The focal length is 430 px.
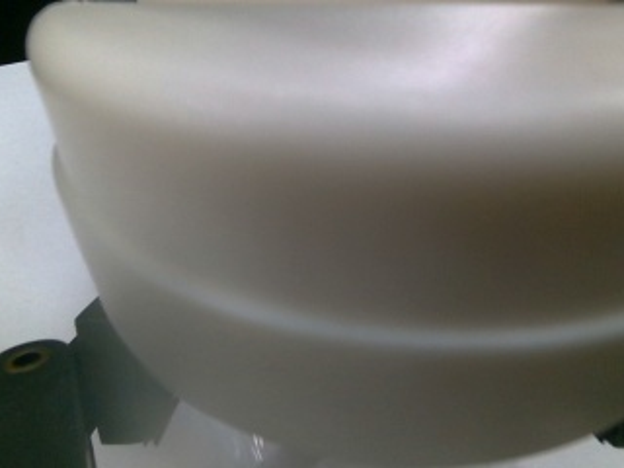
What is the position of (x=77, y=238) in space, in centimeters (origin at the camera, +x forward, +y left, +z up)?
(19.1, 10.5, -0.2)

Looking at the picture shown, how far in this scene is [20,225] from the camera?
195 mm

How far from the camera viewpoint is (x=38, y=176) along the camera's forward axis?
0.742 feet

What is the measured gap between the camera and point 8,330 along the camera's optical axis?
0.493 feet

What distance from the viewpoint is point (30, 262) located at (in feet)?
0.579

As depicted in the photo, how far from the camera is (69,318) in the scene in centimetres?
15.5

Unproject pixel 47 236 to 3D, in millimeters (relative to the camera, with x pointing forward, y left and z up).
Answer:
(189, 117, -1)

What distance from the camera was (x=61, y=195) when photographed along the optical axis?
214mm

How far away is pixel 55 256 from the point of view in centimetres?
18.0

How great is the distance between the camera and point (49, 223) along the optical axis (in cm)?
19.6

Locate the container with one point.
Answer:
(394, 242)
